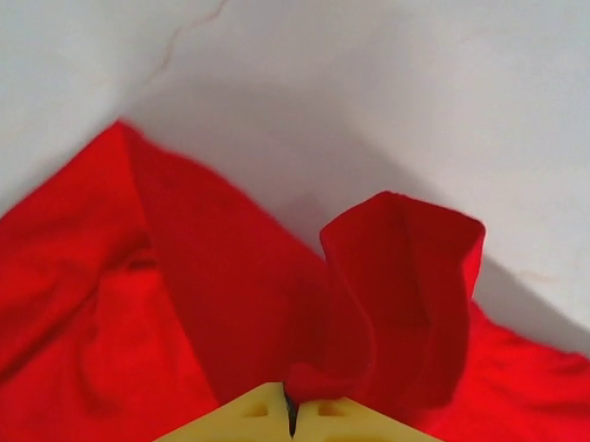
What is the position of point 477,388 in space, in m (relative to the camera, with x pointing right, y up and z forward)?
(0.120, -0.111, 0.300)

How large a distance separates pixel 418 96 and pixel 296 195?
0.098 m

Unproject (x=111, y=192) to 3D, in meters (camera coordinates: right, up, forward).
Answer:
(-0.099, 0.015, 0.248)

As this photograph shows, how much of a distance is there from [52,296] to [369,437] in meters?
0.223

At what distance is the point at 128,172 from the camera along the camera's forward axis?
24.9cm

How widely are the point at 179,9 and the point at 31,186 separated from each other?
12.4 cm

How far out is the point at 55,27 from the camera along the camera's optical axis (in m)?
0.240

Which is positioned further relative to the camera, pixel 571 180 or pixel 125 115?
pixel 571 180

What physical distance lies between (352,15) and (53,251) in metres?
0.215

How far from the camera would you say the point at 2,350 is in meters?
0.237

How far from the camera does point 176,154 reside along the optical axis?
0.831ft

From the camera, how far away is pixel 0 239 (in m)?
0.233

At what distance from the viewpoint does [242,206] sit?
256 mm

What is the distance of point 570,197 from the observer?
0.317 meters

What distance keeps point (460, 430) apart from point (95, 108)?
302 millimetres

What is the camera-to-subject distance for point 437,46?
0.944 ft

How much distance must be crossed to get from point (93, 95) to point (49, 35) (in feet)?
0.118

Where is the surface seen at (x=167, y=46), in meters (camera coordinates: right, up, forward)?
(-0.069, 0.095, 0.253)

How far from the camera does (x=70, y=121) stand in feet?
0.801

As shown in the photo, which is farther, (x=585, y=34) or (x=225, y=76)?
(x=585, y=34)
